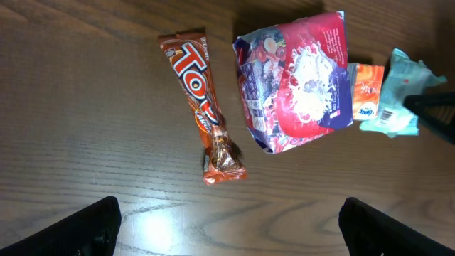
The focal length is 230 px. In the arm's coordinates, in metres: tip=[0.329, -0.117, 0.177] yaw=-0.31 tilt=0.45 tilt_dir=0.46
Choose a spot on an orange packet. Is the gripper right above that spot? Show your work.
Orange packet: pixel (183, 46)
Spot straight below the gripper: (176, 133)
Error right in the image: about 0.006 m
Error up in the image: about 0.094 m
Image right, in the arm's axes = (cos(yaw), sin(yaw)) = (cos(-0.31), sin(-0.31)) = (0.952, -0.305)
Image up, in the arm's axes = (-sin(yaw), cos(yaw)) = (0.305, 0.952)
Move = error right * image right + error up * image up = 0.006 * (0.952, -0.305) + 0.094 * (0.305, 0.952) = (0.034, 0.088) m
Goal = tip + move = (0.329, -0.117) + (0.034, 0.088) = (0.363, -0.029) m
Length of the move = sqrt(0.034^2 + 0.088^2) = 0.094 m
Lined up (within 0.02 m)? 0.094 >= 0.02, so no
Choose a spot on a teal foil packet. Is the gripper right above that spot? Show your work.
Teal foil packet: pixel (411, 77)
Spot straight below the gripper: (176, 133)
Error right in the image: about 0.333 m
Error up in the image: about 0.075 m
Image right, in the arm's axes = (cos(yaw), sin(yaw)) = (cos(-0.31), sin(-0.31)) = (0.952, -0.305)
Image up, in the arm's axes = (-sin(yaw), cos(yaw)) = (0.305, 0.952)
Move = error right * image right + error up * image up = 0.333 * (0.952, -0.305) + 0.075 * (0.305, 0.952) = (0.340, -0.030) m
Goal = tip + move = (0.329, -0.117) + (0.340, -0.030) = (0.669, -0.147) m
Length of the move = sqrt(0.340^2 + (-0.030)^2) = 0.341 m
Lined up (within 0.02 m)? 0.341 >= 0.02, so no
